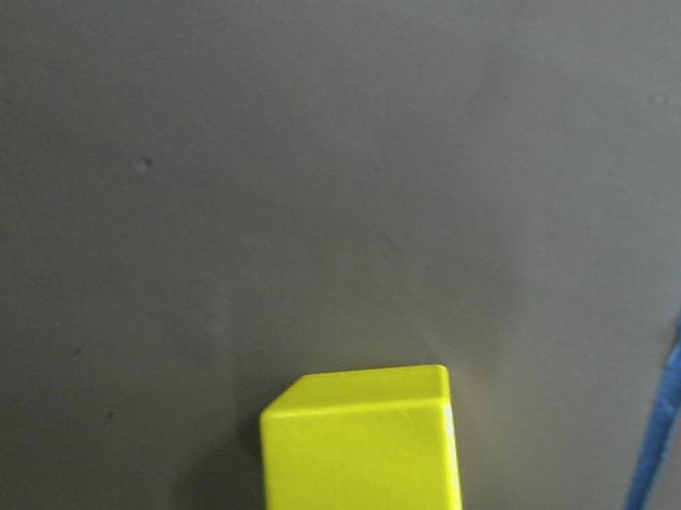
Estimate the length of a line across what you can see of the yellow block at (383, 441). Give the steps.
Real size ≈ 4.9 cm
Opposite edges: (263, 451), (452, 436)
Apparent size = √((452 − 263)² + (451 − 436)²) = 190 px
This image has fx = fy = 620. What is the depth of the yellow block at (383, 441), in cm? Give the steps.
Depth = focal length × real size / apparent size = 620 × 4.9 / 190 = 16.0 cm
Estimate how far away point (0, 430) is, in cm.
21.5
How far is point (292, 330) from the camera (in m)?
0.21
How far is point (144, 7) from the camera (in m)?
0.23
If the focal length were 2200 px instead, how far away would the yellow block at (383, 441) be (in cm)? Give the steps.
Depth = focal length × real size / apparent size = 2200 × 4.9 / 190 = 56.7 cm
